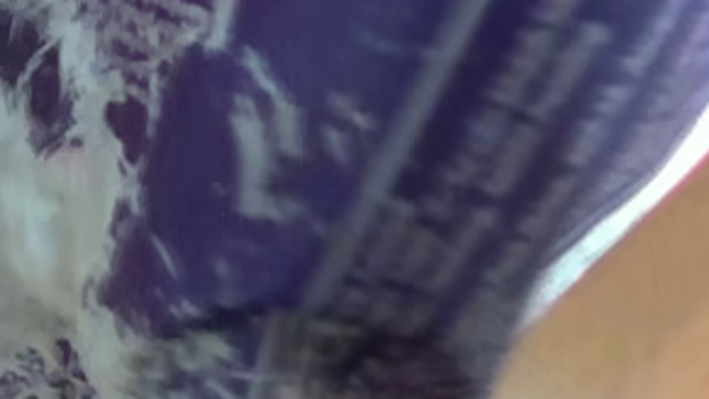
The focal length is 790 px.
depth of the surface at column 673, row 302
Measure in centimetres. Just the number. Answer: 38.3
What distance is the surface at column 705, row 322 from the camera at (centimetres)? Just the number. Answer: 41.4
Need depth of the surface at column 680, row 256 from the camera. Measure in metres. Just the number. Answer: 0.378
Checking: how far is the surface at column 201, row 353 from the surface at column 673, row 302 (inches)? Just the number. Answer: 13.8
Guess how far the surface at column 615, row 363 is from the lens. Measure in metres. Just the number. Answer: 0.352
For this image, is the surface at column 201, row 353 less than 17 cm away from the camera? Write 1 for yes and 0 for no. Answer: 1
